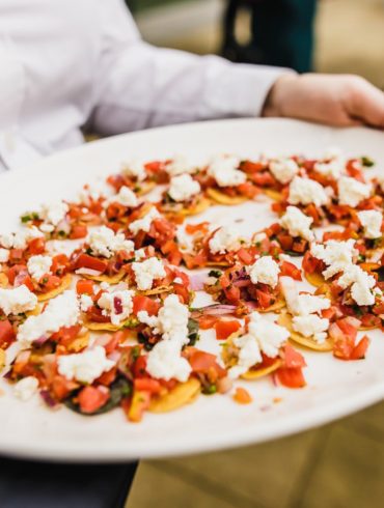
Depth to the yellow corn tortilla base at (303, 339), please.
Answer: approx. 65.8 centimeters
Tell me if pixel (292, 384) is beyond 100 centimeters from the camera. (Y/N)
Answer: N
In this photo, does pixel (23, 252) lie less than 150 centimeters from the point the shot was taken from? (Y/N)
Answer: Y
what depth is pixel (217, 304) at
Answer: approx. 70.1 centimeters
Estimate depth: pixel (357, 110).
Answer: approx. 91.5 centimeters
